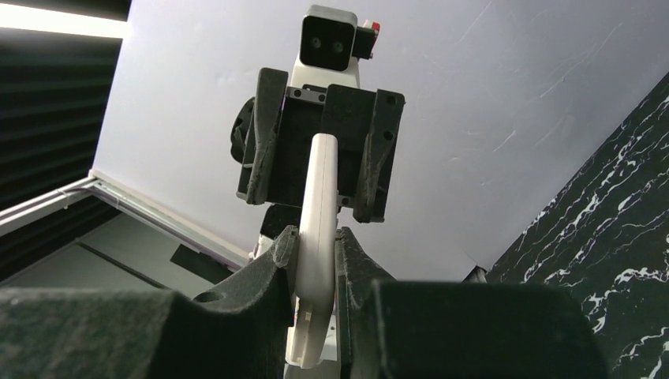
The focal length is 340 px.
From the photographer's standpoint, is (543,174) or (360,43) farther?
(543,174)

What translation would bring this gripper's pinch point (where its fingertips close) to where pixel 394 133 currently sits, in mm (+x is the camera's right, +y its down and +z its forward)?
(51, -60, 97)

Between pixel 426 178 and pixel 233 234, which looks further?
pixel 233 234

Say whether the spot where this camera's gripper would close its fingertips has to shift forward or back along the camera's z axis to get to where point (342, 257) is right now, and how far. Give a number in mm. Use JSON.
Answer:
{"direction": "back", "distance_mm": 45}

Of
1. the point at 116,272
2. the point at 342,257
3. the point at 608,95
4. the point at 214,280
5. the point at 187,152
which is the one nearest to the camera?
the point at 342,257

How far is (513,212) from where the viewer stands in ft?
2.392

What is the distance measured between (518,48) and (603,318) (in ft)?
1.516

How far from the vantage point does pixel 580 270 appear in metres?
0.530

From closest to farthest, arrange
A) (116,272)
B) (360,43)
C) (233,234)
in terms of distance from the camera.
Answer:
(360,43), (233,234), (116,272)

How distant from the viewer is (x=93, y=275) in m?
2.941

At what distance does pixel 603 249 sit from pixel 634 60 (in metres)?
0.352

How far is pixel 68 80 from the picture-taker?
2.295 meters

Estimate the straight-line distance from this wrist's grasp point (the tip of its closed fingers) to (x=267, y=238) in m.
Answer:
0.266

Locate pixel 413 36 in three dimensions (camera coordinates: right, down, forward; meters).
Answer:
(0.147, -0.293, 0.638)

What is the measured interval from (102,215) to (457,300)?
4.040 metres

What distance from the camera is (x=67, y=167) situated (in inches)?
106.88

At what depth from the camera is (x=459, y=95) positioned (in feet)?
2.171

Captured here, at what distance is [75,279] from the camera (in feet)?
9.413

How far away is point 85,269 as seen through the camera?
116.30 inches

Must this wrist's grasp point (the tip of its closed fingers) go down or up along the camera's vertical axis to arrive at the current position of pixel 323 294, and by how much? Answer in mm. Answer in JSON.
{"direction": "down", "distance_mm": 19}

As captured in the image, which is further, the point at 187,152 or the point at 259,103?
the point at 187,152

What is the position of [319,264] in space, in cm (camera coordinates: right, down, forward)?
(-0.6, 2.7, 13.0)

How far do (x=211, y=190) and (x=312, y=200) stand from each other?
2.378 ft

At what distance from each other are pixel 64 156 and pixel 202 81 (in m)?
2.634

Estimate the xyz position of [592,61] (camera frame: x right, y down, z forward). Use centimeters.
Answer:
(46.1, -23.6, 60.6)

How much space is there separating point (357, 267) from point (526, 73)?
0.684m

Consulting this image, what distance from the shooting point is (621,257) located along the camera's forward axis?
47.8 centimetres
